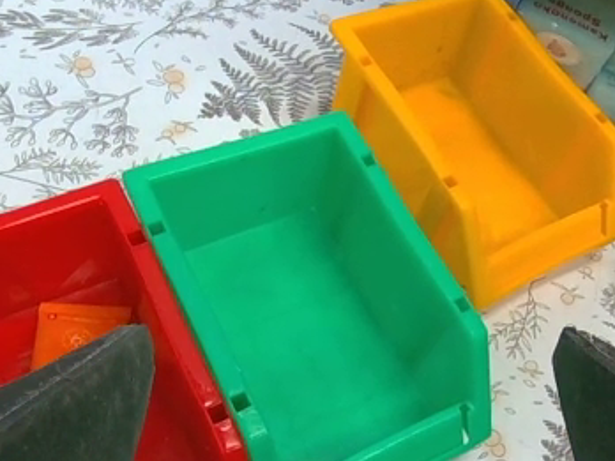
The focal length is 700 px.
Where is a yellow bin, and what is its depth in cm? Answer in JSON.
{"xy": [502, 158], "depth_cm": 47.3}
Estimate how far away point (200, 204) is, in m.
0.359
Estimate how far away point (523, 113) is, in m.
0.447
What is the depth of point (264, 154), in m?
0.349
